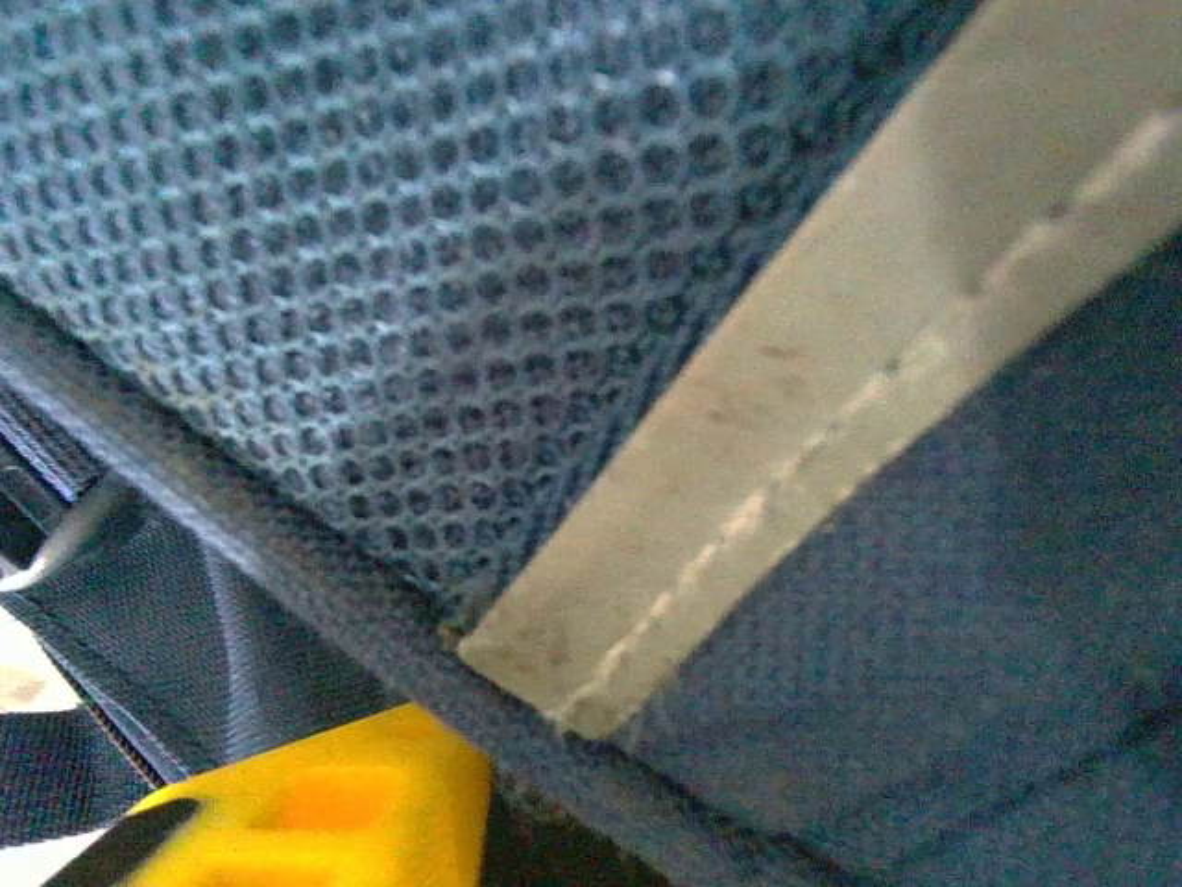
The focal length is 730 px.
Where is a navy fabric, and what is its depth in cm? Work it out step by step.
Location: (974, 629)
Edge pixels: (884, 472), (1110, 745)
Size in the image = √((1110 - 884)² + (745 - 472)²) = 354 px
Real size ≈ 2.8 cm
Distance = focal length · real size / size in the image = 730 · 2.8 / 354 = 5.8 cm
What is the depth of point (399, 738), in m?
0.07
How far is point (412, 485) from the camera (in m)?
0.06
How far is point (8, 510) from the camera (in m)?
0.11
